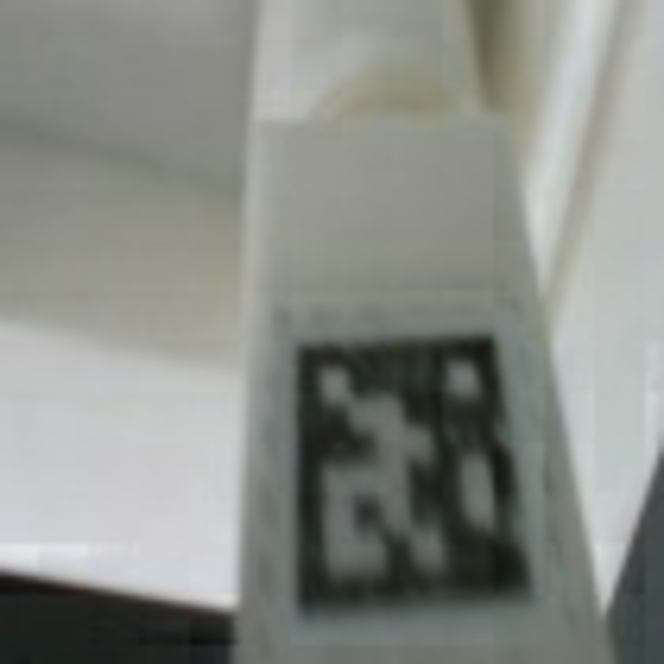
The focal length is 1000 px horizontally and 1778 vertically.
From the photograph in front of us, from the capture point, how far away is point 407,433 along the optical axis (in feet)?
0.289

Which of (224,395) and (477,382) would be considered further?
(224,395)

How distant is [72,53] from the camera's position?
0.497ft

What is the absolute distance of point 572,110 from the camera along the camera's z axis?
0.416ft

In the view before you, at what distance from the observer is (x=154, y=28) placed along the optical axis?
5.92 inches

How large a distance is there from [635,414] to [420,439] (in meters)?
0.068

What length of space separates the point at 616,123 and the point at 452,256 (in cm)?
4.0

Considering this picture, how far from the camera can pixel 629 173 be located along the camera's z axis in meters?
0.130

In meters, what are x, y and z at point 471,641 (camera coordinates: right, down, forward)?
(0.011, 0.014, 0.078)

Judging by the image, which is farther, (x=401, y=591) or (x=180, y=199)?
(x=180, y=199)

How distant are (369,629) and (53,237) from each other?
79 millimetres

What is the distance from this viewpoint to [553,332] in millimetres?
139

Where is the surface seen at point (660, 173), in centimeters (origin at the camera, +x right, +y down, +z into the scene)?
(4.4, -1.2, 13.0)

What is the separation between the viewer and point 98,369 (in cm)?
14.1

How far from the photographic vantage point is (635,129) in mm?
128

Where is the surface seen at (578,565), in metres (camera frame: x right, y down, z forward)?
(0.020, 0.011, 0.082)

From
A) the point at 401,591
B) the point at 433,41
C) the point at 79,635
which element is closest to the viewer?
the point at 401,591

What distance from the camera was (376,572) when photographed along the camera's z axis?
0.081 meters

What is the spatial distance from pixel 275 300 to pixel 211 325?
0.150 ft

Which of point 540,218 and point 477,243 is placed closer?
point 477,243

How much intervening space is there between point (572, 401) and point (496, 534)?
0.212 ft

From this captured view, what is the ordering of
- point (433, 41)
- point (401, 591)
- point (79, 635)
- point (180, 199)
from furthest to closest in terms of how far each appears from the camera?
1. point (79, 635)
2. point (180, 199)
3. point (433, 41)
4. point (401, 591)
